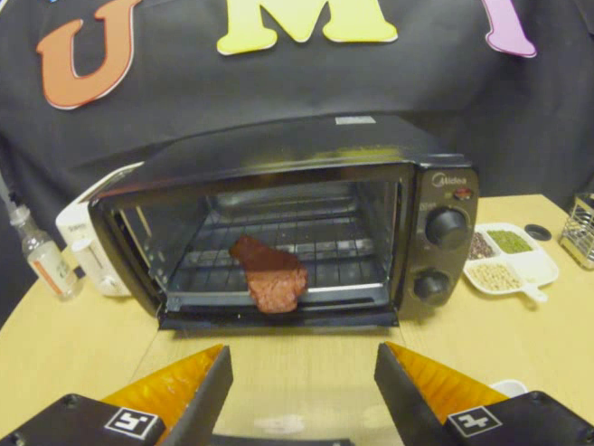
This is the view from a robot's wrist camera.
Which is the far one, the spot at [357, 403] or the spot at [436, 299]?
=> the spot at [436, 299]
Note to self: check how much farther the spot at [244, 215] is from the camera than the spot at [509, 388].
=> 0.309 m
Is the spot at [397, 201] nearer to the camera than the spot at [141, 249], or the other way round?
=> the spot at [397, 201]
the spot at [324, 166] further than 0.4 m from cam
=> no
